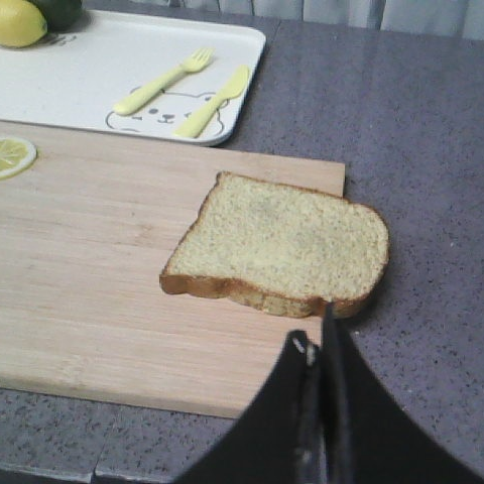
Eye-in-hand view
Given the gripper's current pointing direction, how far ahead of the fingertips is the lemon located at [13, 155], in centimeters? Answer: approximately 31.1 cm
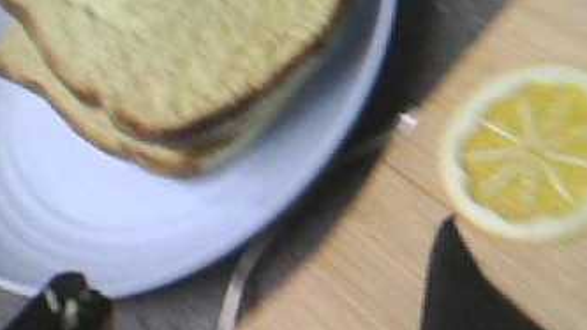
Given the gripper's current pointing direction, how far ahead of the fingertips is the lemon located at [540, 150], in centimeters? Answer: approximately 14.6 cm
